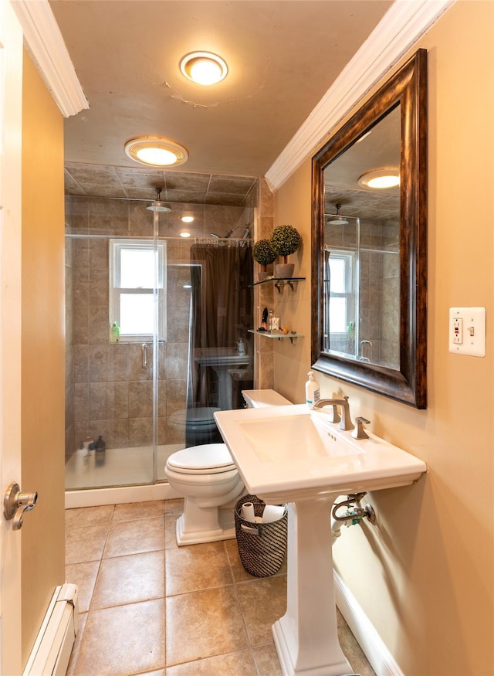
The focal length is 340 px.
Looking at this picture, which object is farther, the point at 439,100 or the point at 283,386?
the point at 283,386

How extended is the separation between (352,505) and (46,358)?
134 centimetres

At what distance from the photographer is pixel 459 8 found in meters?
0.91

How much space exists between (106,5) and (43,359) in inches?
45.3

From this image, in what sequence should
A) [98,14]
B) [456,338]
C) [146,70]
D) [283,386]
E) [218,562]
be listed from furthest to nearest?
[283,386] > [218,562] > [146,70] > [98,14] > [456,338]

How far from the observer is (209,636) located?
1.44 meters

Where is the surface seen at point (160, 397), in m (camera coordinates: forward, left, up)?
(2.90, 0.73, -0.50)

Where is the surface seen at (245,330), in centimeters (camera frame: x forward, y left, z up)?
(274, 2, 6)

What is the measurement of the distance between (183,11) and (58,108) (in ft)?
1.97

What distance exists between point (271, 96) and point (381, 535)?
184 cm

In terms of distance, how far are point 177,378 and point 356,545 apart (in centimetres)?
190

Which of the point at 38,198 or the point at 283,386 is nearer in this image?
the point at 38,198

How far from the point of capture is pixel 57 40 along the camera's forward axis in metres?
1.18

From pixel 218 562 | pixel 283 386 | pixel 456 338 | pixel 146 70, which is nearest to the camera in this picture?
pixel 456 338

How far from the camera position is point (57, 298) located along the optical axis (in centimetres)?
134

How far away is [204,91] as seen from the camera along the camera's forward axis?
1.47m

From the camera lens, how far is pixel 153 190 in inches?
108

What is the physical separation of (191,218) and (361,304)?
1.91 m

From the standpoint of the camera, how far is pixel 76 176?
98.2 inches

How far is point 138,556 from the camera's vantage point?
1935mm

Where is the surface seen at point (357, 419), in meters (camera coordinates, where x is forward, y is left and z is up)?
(1.28, -0.41, -0.30)

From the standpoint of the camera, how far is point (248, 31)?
1167 millimetres
